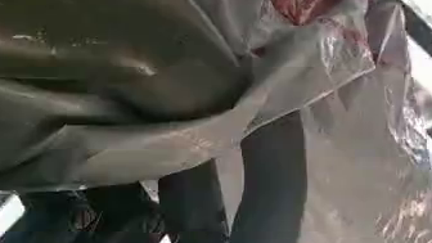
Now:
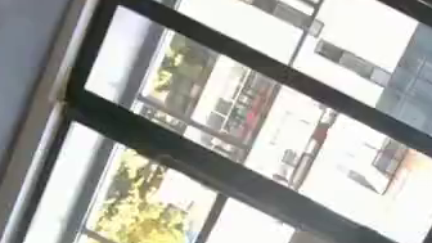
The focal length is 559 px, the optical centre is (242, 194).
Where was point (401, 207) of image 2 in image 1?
out of view
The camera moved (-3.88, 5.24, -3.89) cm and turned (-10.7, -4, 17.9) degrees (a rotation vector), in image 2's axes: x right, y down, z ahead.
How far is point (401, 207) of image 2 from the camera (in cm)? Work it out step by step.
In image 1: out of view, so can't triangulate
Depth by eye ≈ 268.8 cm
